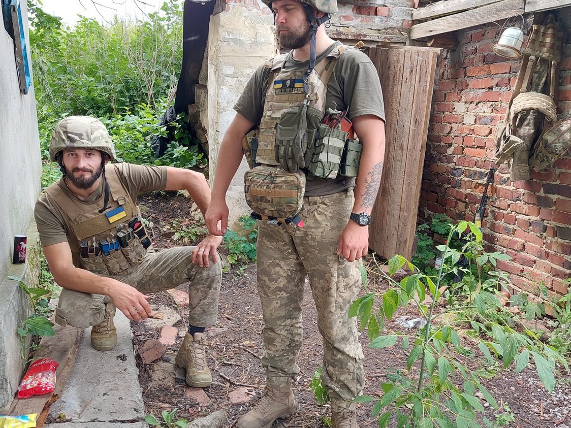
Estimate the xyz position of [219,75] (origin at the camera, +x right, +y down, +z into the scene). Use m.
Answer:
(-0.64, -1.36, 4.99)

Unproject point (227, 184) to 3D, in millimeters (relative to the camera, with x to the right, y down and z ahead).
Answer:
(-304, -155, 2670)

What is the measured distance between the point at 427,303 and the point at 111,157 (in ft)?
9.85

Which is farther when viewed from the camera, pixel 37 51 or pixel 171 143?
pixel 37 51

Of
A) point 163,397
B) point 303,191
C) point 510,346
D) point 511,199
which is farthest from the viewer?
point 511,199

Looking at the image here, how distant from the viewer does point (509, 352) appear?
1708mm

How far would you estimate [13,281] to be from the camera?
2.59 metres

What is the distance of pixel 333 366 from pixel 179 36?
25.5ft

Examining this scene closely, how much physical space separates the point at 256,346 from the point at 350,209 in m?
1.57

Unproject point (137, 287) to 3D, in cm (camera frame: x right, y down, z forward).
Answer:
(-88, 44, 305)

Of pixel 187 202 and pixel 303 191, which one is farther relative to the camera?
pixel 187 202

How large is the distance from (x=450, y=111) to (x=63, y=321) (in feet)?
15.0

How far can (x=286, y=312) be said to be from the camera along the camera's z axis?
2.49 meters

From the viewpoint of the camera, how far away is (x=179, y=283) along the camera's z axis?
3.01 meters

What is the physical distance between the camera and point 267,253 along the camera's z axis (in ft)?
8.04

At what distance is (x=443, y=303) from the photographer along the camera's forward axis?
4692mm

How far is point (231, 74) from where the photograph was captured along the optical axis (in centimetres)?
500

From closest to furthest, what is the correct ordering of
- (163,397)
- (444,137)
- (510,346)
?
1. (510,346)
2. (163,397)
3. (444,137)

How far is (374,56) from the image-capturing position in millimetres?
5525

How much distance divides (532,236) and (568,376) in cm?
155

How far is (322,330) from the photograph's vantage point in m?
2.36

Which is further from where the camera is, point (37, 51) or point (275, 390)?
point (37, 51)

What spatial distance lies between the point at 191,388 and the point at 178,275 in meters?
0.64
